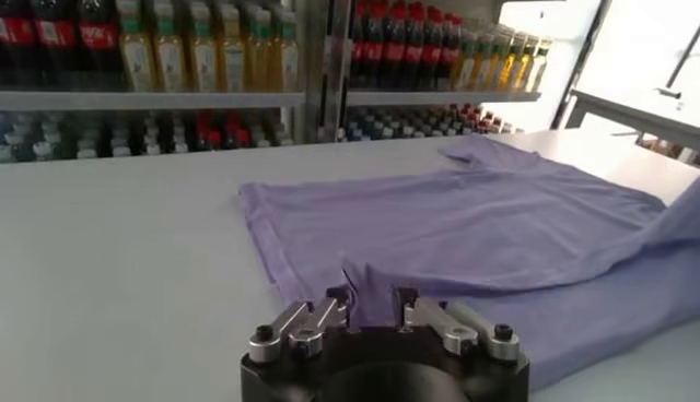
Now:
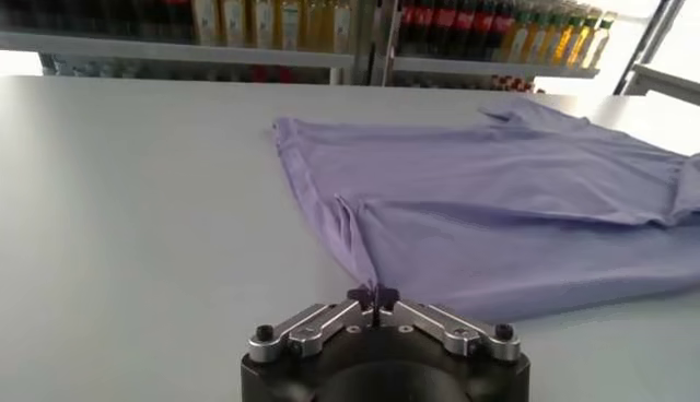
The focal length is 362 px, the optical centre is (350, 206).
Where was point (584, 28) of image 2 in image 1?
[524, 56]
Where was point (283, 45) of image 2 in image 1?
[228, 87]
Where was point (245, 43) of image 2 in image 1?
[185, 87]
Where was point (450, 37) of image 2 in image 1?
[400, 70]
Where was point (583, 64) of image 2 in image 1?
[526, 89]
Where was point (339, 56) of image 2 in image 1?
[289, 94]
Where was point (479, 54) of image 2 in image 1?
[429, 84]
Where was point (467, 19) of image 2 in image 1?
[416, 52]
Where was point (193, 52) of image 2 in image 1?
[127, 100]
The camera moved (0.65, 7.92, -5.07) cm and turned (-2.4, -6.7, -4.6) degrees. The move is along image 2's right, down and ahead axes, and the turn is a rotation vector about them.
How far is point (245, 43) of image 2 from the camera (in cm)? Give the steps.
In image 1: (185, 87)
Lens distortion: small
With the camera's turn undone = (185, 87) rotated by (2.4, 6.7, 4.6) degrees = (242, 65)
Parallax in y = 65 - 43 = 22 px
Pixels from centre = 65 - 206 = -141 px
Depth = (focal length · move down - pixels from centre · move ahead) / parallax = (362 · 7.92 - (-141) · (-5.07)) / 22 = (2867.04 - 714.87) / 22 = 2152.17 / 22 = 97.8 cm
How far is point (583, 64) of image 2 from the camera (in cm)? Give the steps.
In image 1: (526, 89)
Lens distortion: small
With the camera's turn undone = (526, 89) rotated by (2.4, 6.7, 4.6) degrees = (595, 81)
Parallax in y = 81 - 64 = 17 px
Pixels from centre = 81 - 206 = -125 px
Depth = (focal length · move down - pixels from centre · move ahead) / parallax = (362 · 7.92 - (-125) · (-5.07)) / 17 = (2867.04 - 633.75) / 17 = 2233.29 / 17 = 131.4 cm
